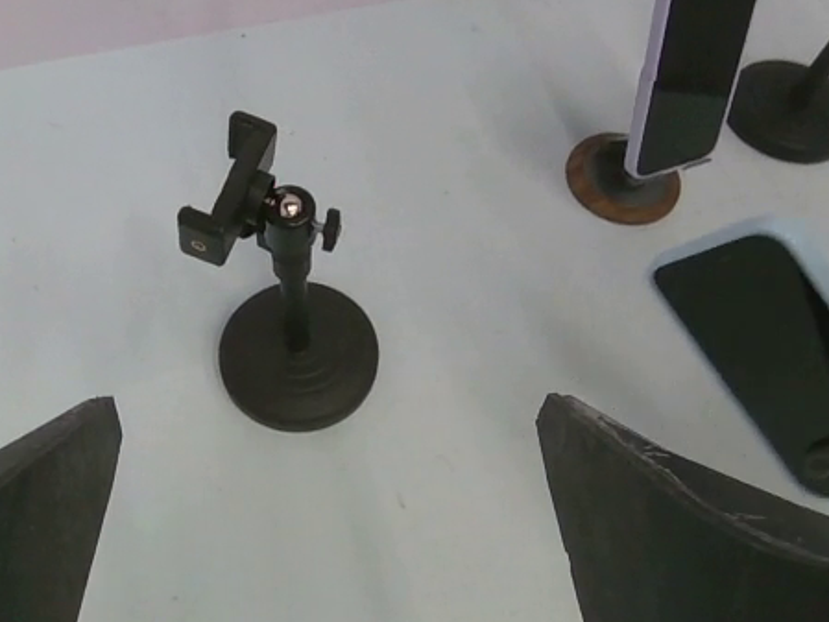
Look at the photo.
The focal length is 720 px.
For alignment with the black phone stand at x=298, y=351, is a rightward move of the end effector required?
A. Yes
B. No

B.

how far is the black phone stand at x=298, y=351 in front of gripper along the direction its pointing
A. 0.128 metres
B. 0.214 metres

B.

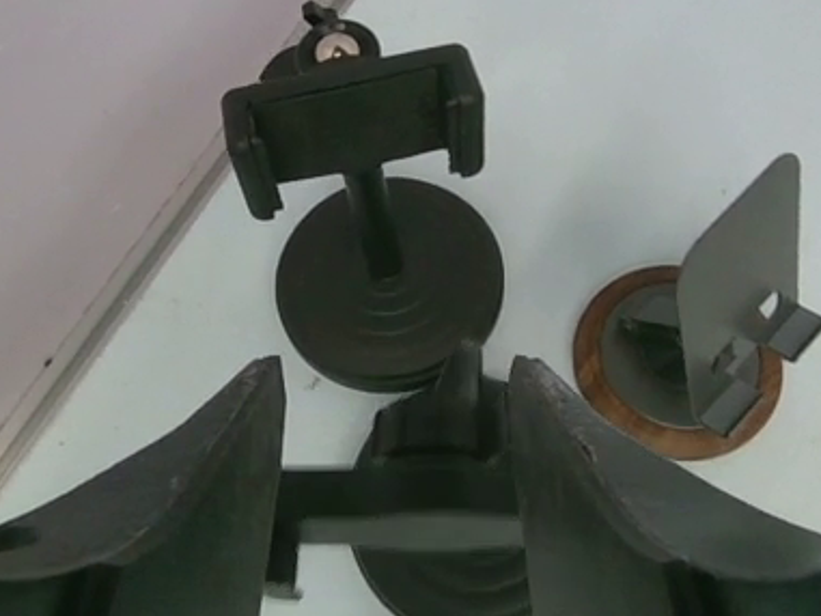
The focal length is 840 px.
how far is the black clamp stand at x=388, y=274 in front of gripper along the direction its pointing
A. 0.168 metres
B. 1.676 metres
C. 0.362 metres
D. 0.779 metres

A.

